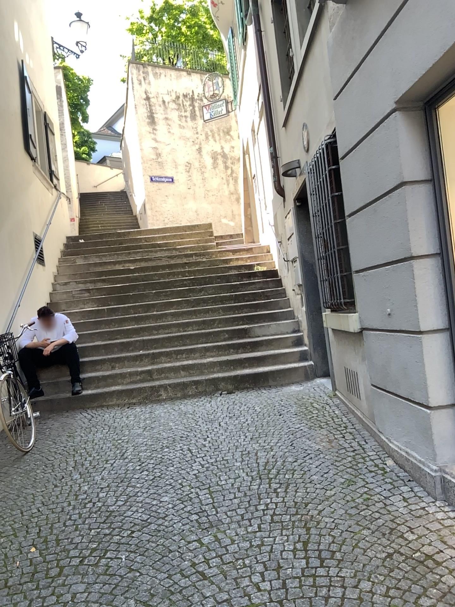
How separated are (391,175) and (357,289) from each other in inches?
36.1

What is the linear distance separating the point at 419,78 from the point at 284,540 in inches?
91.1

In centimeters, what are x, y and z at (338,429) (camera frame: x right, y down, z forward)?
(86, 99, 394)

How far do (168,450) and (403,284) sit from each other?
2196 millimetres

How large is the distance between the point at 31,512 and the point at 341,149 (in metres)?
3.11

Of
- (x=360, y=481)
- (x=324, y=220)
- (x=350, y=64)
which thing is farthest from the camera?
(x=324, y=220)

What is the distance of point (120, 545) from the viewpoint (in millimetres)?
2604

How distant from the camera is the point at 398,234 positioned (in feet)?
9.45

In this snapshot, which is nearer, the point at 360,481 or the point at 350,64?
the point at 360,481

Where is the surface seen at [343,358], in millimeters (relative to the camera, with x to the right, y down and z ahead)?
(979, 478, 4305)

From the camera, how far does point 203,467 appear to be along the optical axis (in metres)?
3.53

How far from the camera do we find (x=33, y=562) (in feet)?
8.29

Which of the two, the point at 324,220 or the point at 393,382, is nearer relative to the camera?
the point at 393,382

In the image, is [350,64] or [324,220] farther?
[324,220]

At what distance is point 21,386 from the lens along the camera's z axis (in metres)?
4.58

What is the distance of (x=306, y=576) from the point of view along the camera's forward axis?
216 cm

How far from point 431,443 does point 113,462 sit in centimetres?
228

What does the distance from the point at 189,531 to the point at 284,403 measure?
2404 millimetres

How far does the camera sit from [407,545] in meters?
2.27

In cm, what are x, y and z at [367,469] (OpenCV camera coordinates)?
(86, 104, 313)

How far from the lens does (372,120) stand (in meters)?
2.96

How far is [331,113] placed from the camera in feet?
12.3

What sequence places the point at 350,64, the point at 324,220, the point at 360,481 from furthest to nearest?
the point at 324,220, the point at 350,64, the point at 360,481
